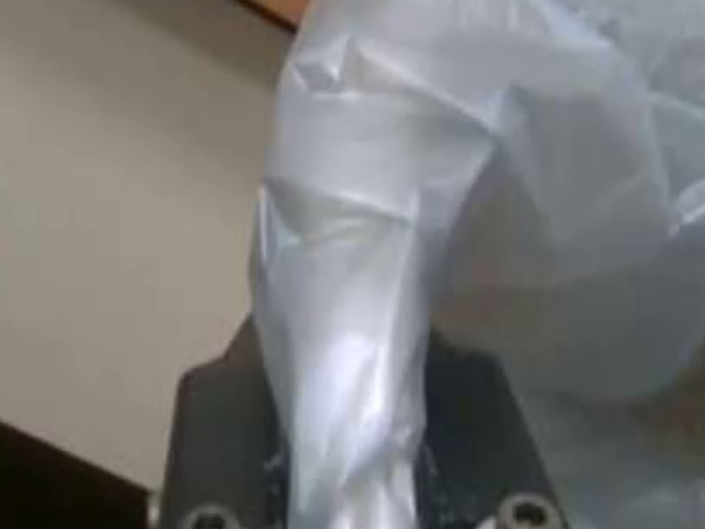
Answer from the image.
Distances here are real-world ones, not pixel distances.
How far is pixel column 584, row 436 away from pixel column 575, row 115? ~58 millimetres
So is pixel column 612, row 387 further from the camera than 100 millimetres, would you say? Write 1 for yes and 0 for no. 1
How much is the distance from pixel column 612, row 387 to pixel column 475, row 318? ~32 millimetres
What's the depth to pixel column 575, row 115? ~136 millimetres
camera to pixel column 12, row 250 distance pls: ~299 millimetres
